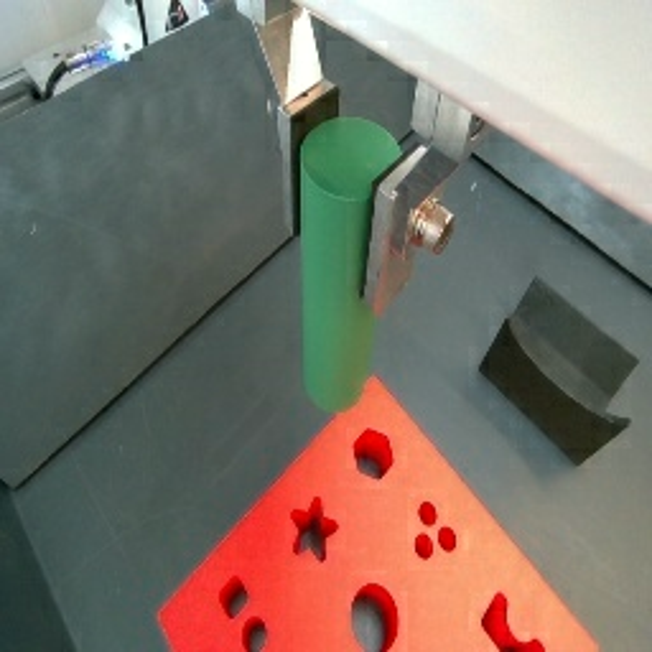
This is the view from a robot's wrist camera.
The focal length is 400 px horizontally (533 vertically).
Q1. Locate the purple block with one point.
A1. I can't answer that: there isn't a purple block in the photo.

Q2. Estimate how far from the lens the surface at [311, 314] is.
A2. roughly 16.0 cm

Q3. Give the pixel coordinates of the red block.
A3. [383, 548]

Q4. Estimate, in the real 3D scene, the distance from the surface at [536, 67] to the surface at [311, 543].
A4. roughly 32.9 cm

